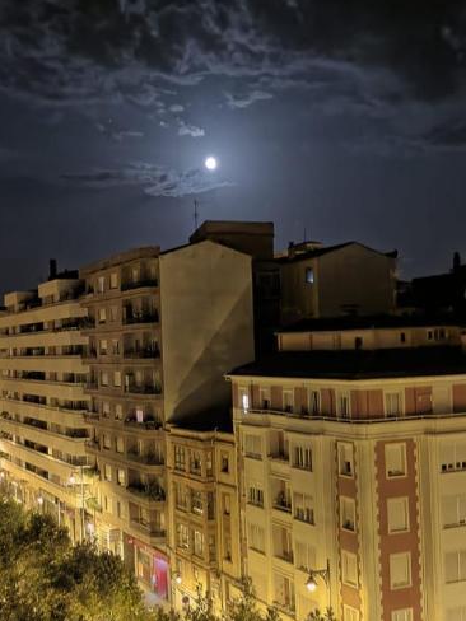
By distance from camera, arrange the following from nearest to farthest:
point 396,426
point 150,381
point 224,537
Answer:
1. point 396,426
2. point 224,537
3. point 150,381

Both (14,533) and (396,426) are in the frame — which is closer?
(396,426)

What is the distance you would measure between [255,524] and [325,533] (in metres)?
6.77

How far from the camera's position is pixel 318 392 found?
3692cm

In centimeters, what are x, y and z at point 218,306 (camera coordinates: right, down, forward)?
(-106, -25, 5304)

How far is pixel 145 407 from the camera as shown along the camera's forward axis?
54092 millimetres

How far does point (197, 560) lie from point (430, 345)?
19836 mm

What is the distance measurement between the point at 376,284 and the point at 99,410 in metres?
24.3

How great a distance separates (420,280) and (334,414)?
44875mm

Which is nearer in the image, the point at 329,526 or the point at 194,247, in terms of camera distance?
the point at 329,526

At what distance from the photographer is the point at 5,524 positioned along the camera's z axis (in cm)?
4677

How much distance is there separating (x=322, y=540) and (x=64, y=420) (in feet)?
132

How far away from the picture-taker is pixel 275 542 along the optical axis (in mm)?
39758

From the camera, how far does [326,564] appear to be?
1406 inches

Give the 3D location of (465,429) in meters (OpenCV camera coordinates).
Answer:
(10.82, 5.62, 36.03)

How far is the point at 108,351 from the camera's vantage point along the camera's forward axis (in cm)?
5995

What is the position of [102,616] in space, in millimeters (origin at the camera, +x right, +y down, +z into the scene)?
(-6945, 16339, 39177)

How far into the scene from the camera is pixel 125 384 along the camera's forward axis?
57012mm

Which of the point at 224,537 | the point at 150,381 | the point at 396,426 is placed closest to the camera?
the point at 396,426

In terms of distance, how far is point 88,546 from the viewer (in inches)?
1681

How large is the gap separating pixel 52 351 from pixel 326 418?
46984 millimetres

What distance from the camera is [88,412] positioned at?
64.4m

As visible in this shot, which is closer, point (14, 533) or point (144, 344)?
point (14, 533)
